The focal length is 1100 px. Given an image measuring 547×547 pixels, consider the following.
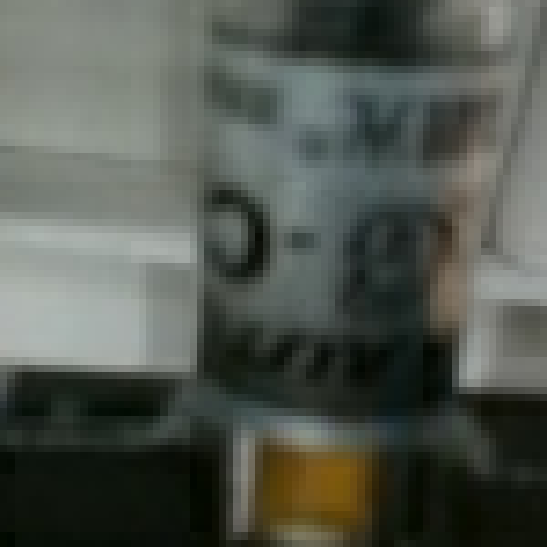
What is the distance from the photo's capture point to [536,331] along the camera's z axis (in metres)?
0.16

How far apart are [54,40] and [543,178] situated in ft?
0.21

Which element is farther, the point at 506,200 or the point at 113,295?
the point at 113,295

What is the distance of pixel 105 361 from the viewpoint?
0.551 feet

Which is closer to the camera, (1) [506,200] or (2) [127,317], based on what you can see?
(1) [506,200]

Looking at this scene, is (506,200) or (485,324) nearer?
(506,200)

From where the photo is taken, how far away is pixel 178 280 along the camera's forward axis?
0.520 ft

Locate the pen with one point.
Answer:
(331,251)

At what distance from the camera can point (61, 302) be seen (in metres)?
0.16

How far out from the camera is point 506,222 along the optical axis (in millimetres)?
135

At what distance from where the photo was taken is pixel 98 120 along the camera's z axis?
0.15 m

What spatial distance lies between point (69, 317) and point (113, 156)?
0.03 m

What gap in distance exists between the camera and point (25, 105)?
0.481ft

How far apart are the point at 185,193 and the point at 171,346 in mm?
30

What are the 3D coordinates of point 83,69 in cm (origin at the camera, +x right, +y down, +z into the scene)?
(-2.4, -2.6, 14.3)

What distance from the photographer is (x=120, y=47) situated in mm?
141

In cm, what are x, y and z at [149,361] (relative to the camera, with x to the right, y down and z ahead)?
(-1.9, 1.3, 16.7)
